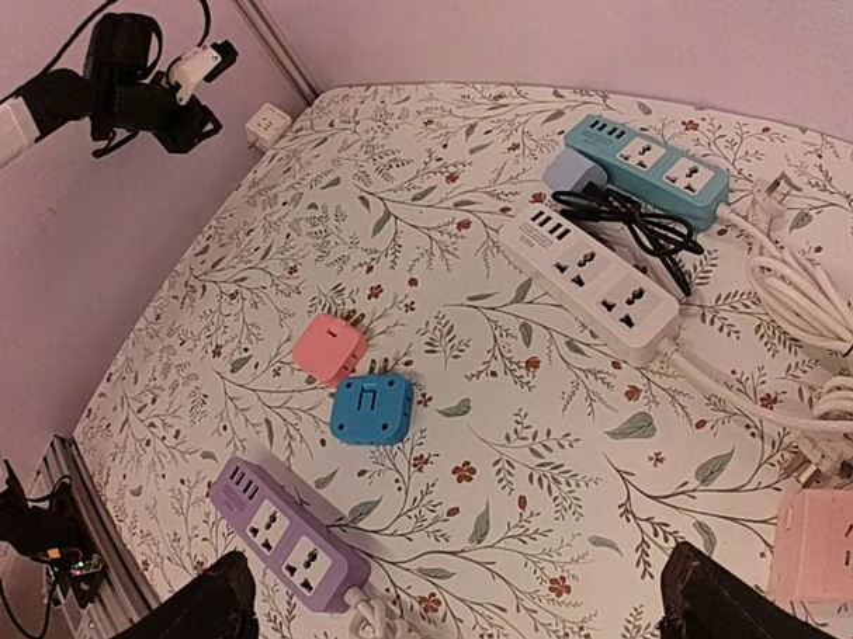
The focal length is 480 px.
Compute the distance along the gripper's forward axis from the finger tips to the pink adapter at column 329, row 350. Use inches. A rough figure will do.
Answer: About 12 inches along the axis.
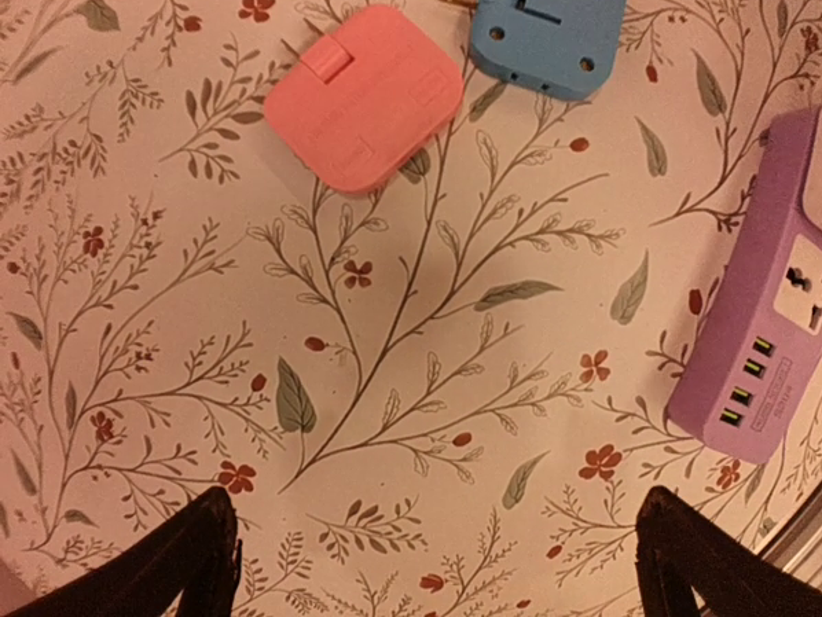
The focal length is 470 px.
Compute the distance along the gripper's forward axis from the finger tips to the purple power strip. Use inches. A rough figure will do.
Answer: About 3 inches along the axis.
